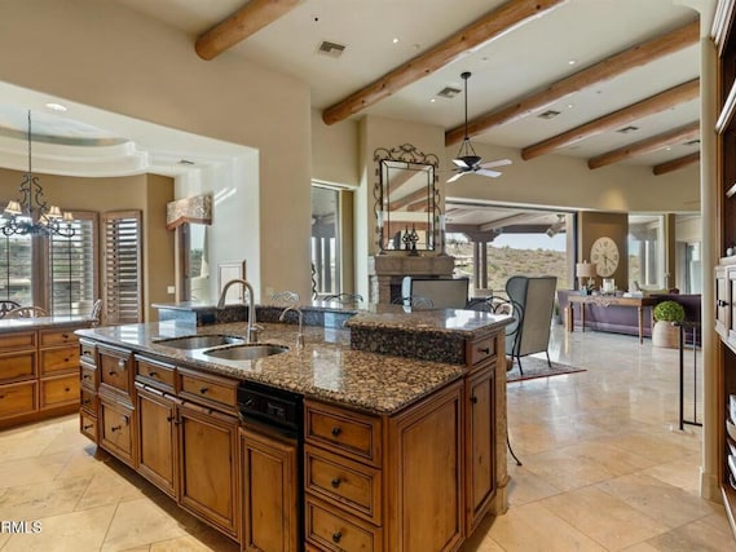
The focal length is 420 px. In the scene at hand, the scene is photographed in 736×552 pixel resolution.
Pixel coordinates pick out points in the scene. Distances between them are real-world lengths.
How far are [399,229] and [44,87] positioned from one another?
482cm

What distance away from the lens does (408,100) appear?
6.15 m

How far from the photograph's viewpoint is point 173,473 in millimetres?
2192

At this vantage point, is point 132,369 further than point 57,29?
No

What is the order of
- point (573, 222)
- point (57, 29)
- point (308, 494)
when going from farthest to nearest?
point (573, 222)
point (57, 29)
point (308, 494)

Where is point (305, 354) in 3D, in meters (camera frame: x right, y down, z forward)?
(-0.33, 0.41, 2.18)

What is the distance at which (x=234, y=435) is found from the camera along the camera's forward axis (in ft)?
6.12

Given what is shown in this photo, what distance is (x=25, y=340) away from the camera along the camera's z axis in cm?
361

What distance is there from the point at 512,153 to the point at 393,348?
7686 mm

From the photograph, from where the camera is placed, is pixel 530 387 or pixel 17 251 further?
pixel 17 251

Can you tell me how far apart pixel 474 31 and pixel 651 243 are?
379 inches

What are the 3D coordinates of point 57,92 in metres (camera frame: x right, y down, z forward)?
(-2.43, -1.44, 3.22)

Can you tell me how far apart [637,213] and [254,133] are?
31.2ft

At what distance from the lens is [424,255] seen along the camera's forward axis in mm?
7003

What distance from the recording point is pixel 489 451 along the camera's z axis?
2.14 meters

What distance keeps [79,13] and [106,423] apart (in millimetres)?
3249

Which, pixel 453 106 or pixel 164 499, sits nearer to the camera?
pixel 164 499

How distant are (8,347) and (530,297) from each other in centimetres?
532

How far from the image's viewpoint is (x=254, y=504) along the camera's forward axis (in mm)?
1757

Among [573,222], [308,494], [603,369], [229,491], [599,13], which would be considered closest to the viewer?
[308,494]

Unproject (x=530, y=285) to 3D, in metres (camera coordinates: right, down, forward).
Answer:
(1.95, 0.11, 5.03)

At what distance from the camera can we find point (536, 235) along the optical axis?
12560 millimetres

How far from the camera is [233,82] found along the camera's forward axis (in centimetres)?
450
